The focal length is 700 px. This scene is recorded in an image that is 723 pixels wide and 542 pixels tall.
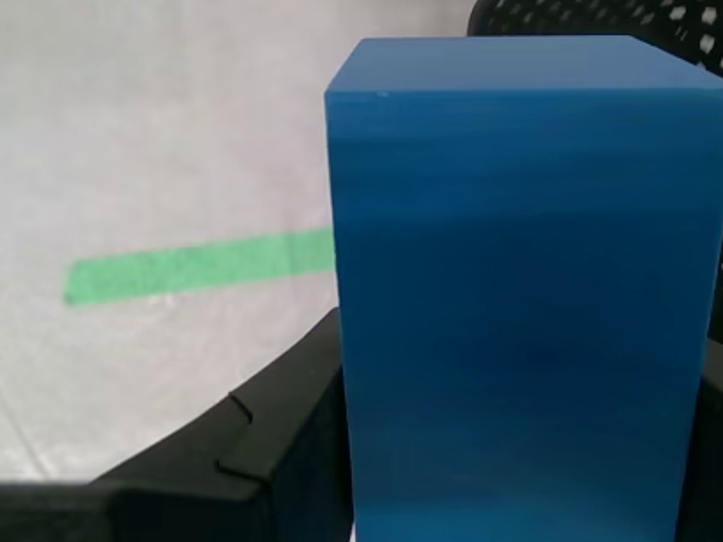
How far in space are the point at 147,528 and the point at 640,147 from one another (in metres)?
0.053

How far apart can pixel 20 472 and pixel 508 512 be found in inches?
10.87

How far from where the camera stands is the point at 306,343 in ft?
0.304

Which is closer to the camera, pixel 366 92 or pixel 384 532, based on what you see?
pixel 366 92

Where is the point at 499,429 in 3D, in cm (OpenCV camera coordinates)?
(1.6, 1.8, 8.0)

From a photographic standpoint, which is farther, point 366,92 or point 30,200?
point 30,200

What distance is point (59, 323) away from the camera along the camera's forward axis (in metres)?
0.307

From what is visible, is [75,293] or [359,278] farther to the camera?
[75,293]

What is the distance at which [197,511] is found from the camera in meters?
0.048

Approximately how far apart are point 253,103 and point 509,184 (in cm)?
26.2

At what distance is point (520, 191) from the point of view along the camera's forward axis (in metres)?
0.068

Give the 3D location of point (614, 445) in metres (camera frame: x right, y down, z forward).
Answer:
(0.029, 0.020, 0.079)

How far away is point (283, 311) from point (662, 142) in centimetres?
26.2

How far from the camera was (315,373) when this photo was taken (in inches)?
3.23

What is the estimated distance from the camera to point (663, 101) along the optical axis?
0.205 ft

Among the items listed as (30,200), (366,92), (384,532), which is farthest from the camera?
(30,200)

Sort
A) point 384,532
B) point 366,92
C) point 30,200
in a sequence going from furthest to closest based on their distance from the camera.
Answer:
1. point 30,200
2. point 384,532
3. point 366,92

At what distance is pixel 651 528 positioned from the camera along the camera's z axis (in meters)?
0.084

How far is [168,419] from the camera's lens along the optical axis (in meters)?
0.311

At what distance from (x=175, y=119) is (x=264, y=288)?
0.276 feet

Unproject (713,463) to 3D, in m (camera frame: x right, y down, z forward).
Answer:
(0.039, 0.021, 0.074)

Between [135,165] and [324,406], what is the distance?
25.9 cm

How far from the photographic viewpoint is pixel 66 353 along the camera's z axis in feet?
1.007
